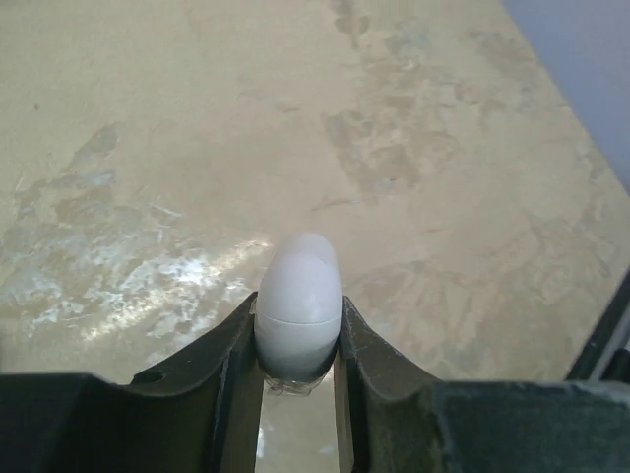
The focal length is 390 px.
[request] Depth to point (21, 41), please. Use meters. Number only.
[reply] 0.217
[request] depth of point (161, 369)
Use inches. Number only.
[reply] 3.0
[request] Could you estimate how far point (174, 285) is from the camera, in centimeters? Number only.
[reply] 21.4
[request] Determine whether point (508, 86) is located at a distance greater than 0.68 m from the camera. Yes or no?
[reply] no
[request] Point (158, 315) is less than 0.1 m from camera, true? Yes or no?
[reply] no
